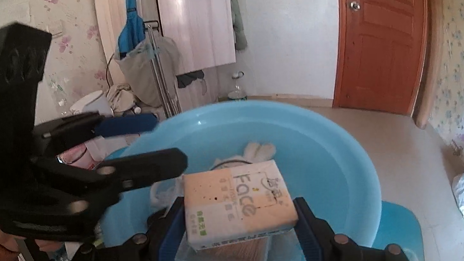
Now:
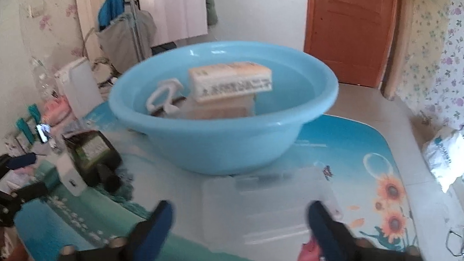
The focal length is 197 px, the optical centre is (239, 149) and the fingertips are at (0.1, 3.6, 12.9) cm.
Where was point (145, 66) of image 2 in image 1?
[152, 139]
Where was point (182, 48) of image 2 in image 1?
[191, 111]
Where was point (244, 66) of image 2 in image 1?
[258, 206]
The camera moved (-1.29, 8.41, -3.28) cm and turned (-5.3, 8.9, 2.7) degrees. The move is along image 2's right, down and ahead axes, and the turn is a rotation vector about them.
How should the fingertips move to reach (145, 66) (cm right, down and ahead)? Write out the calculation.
In image 1: (152, 139)
Lens distortion: too large to triangulate
Depth ≈ 21.3 cm
Right of the camera ≈ -11.9 cm
Down from the camera ≈ -10.4 cm
Offset = (right, down, depth) - fingertips = (-11.9, -10.4, 21.3) - (0.1, 3.6, 12.9) = (-12.0, -14.0, 8.4) cm
Between the fingers? no
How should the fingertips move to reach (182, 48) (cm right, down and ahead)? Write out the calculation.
In image 1: (191, 111)
Lens distortion: too large to triangulate
Depth ≈ 24.9 cm
Right of the camera ≈ -8.3 cm
Down from the camera ≈ -14.6 cm
Offset = (right, down, depth) - fingertips = (-8.3, -14.6, 24.9) - (0.1, 3.6, 12.9) = (-8.4, -18.2, 12.0) cm
Between the fingers? no
